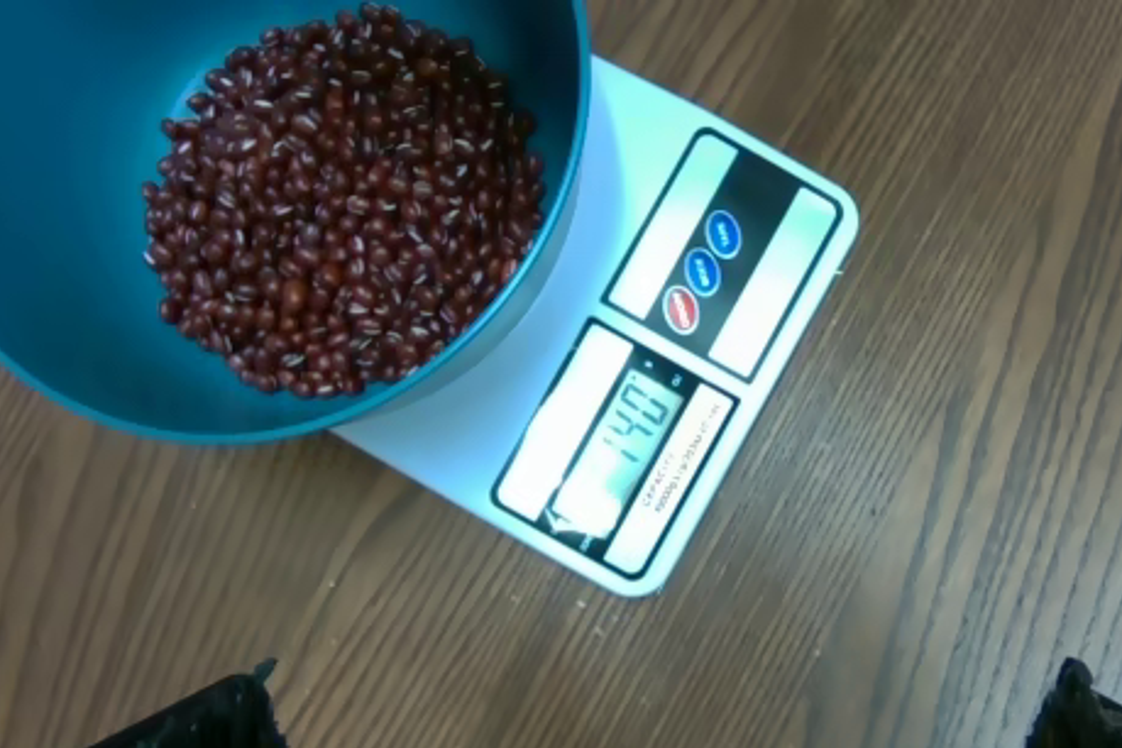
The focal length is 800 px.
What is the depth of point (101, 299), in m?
0.218
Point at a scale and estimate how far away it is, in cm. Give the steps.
Location: (580, 438)
Endpoints: (491, 521), (721, 120)
Size in pixels = √((721 - 491)² + (521 - 120)²) = 462 px
True size ≈ 15.1 cm
Distance = focal length · true size / size in pixels = 800 · 15.1 / 462 = 26.1 cm
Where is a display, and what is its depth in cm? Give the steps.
Location: (641, 414)
Endpoints: (575, 529), (658, 382)
Size in pixels = √((658 - 575)² + (529 - 382)²) = 169 px
True size ≈ 5.4 cm
Distance = focal length · true size / size in pixels = 800 · 5.4 / 169 = 25.6 cm
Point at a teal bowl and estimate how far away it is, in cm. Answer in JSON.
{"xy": [42, 86], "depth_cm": 21.3}
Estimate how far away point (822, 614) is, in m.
0.260
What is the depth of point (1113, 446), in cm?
26.1
